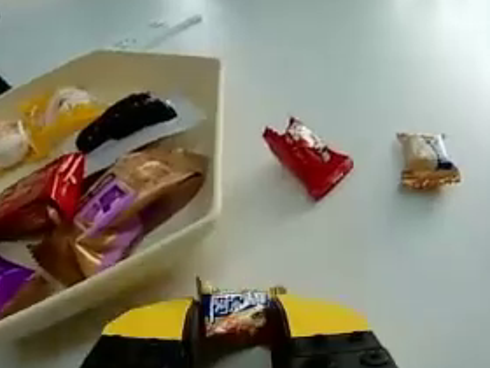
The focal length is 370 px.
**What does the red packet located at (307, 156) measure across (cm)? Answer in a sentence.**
Edge to edge, the red packet located at (307, 156) spans 2.0cm.

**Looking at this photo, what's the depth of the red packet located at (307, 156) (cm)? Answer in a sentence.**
The depth of the red packet located at (307, 156) is 16.5cm.

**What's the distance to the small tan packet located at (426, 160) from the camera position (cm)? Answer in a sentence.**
Relative to the camera, the small tan packet located at (426, 160) sits at a depth of 15.0cm.

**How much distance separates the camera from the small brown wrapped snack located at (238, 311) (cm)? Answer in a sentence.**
The small brown wrapped snack located at (238, 311) appears at a camera distance of 11.0cm.

